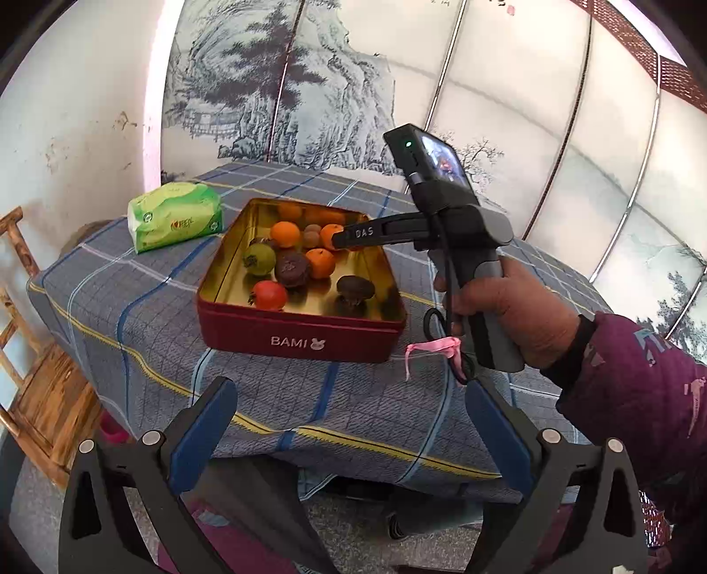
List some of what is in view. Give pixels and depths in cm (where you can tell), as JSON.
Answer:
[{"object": "wooden chair", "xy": [35, 375]}, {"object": "green tissue pack", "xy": [175, 217], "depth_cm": 28.8}]

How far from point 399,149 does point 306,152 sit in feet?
2.459

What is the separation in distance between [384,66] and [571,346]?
2.931 ft

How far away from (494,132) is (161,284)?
982 mm

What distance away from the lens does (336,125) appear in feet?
2.457

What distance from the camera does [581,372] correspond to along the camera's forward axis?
145 millimetres

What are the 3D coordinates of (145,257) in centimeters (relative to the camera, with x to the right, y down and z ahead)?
(-26.4, -5.5, 27.1)

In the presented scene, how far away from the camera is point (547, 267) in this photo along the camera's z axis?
2.100 ft

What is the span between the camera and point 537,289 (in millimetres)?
168

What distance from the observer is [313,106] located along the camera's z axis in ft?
2.324

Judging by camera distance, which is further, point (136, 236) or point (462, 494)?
point (136, 236)

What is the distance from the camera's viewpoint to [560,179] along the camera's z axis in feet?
2.338

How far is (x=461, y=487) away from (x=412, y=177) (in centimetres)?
25.7

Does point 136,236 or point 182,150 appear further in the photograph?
point 182,150

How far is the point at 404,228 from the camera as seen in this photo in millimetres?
192

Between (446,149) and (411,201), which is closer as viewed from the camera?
(446,149)

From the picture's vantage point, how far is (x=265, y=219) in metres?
0.377

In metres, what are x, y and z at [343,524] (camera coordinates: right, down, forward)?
(-0.024, 0.640, 0.582)
